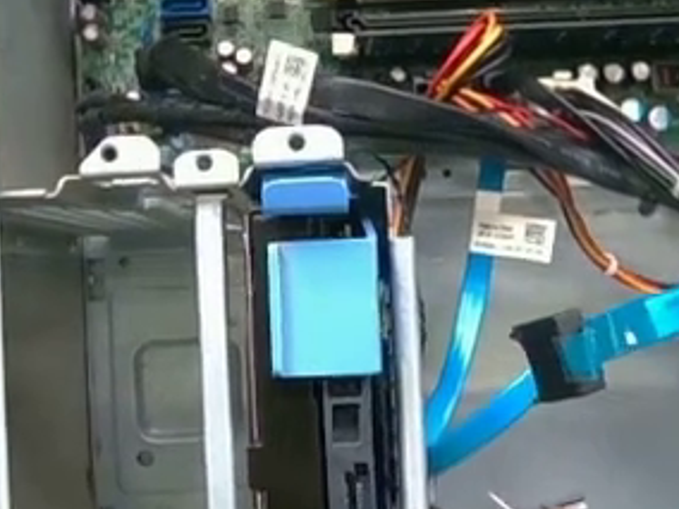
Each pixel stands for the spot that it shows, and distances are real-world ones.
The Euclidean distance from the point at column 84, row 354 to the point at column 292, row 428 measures 16.3 centimeters.
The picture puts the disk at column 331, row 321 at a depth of 18.3 centimeters.
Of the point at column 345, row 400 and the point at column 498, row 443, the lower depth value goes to the point at column 345, row 400.
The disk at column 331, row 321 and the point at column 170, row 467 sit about 17.3 centimeters from each other.
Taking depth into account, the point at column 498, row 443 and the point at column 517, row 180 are 9.9 centimeters apart.
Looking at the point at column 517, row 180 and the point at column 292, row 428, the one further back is the point at column 517, row 180.
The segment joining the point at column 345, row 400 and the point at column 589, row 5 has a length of 19.5 centimeters.
